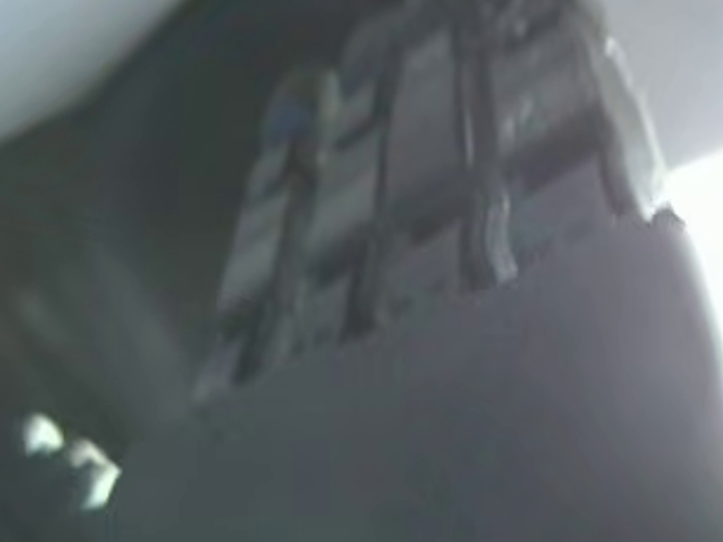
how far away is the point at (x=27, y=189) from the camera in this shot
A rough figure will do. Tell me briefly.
Depth: 69 centimeters.
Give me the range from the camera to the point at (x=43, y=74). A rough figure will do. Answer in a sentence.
It's about 52 centimeters away.
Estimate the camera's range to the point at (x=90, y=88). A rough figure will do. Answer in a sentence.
It's roughly 66 centimeters from the lens.
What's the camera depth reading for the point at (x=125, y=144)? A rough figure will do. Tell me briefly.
Depth: 67 centimeters.
